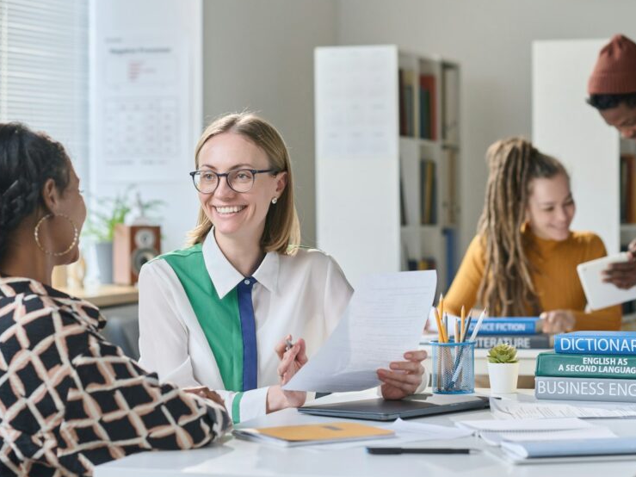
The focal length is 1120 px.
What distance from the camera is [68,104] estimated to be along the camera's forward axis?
509 cm

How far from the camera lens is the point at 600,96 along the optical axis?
3676 mm

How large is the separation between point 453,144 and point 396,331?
4.15m

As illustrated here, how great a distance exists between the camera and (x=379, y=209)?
5.24 metres

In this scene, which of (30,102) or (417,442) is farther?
(30,102)

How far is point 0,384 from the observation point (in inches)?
56.8

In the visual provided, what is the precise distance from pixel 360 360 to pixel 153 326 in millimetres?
498

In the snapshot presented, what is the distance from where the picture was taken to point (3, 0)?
4.72 meters

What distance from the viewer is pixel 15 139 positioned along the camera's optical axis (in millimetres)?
1562

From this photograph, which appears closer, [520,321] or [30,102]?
[520,321]

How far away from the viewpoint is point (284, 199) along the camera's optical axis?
7.76ft

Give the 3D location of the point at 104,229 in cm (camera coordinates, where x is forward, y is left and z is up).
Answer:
(507, 96, 4)

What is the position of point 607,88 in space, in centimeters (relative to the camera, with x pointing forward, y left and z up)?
(365, -95, 49)

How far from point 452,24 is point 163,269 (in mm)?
4396

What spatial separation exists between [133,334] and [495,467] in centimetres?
293

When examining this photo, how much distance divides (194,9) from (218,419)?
3.89m

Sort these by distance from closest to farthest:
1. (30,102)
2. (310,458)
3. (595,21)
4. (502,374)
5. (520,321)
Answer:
1. (310,458)
2. (502,374)
3. (520,321)
4. (30,102)
5. (595,21)

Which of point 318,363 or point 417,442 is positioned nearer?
point 417,442

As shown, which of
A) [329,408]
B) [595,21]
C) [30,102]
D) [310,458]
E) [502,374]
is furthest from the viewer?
[595,21]

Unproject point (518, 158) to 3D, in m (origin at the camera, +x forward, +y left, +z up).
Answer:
(3.49, -0.63, 0.25)

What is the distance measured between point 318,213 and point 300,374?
143 inches

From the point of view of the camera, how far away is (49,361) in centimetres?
142

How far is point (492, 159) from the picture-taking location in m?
3.56
